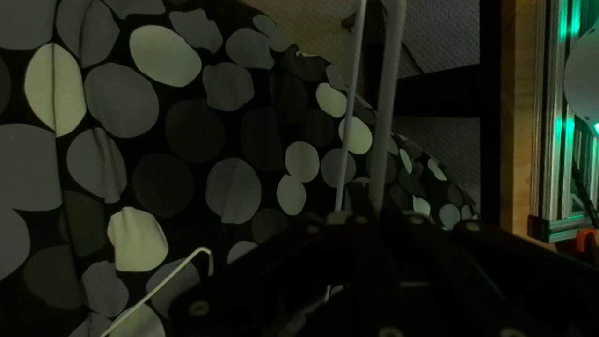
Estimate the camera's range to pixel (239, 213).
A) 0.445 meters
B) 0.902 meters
A
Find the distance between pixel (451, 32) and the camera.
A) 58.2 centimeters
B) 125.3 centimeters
B
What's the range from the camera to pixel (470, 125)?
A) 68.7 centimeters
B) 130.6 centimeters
B
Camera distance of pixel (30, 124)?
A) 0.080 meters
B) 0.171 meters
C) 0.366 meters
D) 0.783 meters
C
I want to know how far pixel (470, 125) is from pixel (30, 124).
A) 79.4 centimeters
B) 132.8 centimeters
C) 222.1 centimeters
B
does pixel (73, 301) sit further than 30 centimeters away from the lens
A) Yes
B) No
A
